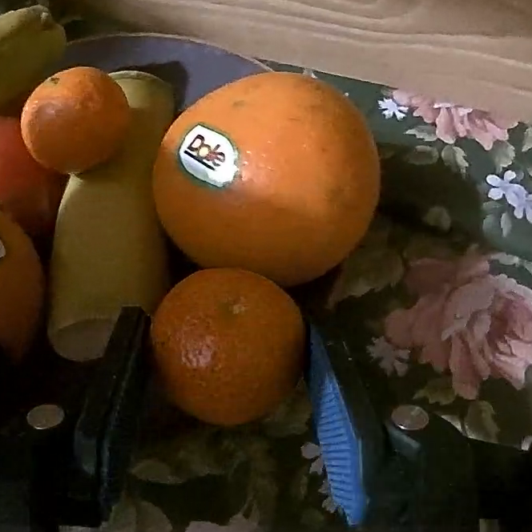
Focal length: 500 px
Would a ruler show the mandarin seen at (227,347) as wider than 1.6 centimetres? Yes
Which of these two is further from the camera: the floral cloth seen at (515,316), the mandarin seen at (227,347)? The floral cloth
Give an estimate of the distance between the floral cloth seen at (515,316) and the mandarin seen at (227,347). 0.112 metres
